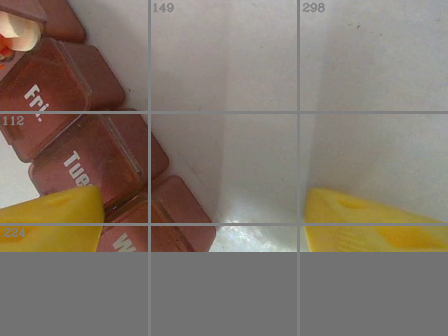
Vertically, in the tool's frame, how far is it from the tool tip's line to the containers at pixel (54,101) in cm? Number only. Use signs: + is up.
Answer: +2.9
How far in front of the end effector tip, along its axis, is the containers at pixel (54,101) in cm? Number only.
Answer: 1.2
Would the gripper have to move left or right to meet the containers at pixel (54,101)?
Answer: left
